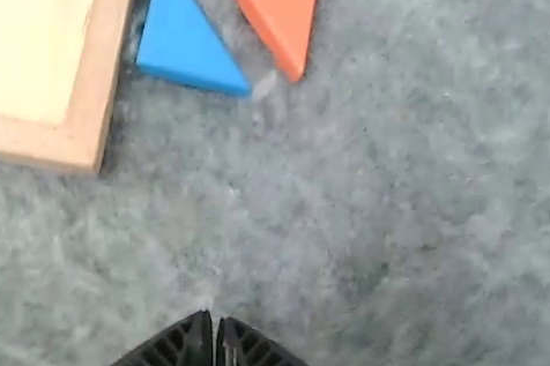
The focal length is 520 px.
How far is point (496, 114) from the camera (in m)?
0.178
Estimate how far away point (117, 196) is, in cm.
14.7
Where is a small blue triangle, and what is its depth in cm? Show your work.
Position in the image: (181, 50)
Edge pixels: (144, 71), (213, 26)
Apparent size = √((213 - 144)² + (71 - 26)²) = 82 px
Actual size ≈ 2.4 cm
Depth = focal length × actual size / apparent size = 520 × 2.4 / 82 = 15.2 cm
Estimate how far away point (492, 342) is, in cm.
16.1
